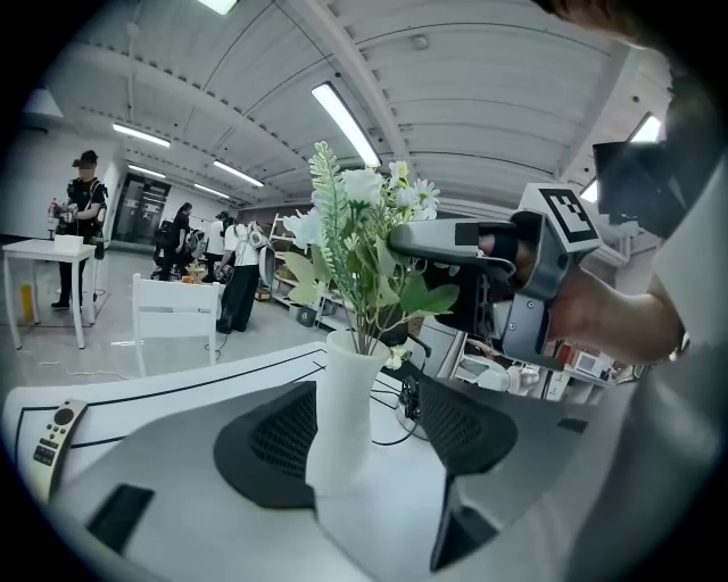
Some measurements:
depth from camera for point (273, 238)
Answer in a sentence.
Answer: I'd say 3.60 m.
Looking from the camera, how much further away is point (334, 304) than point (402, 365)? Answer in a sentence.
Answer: Point (334, 304) is 1.99 m farther back.
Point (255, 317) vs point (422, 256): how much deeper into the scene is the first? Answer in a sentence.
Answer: It's 2.26 m deeper.
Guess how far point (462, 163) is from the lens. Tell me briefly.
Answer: Looks like 1.77 m.
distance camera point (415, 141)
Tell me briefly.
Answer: Roughly 1.69 m from the viewpoint.
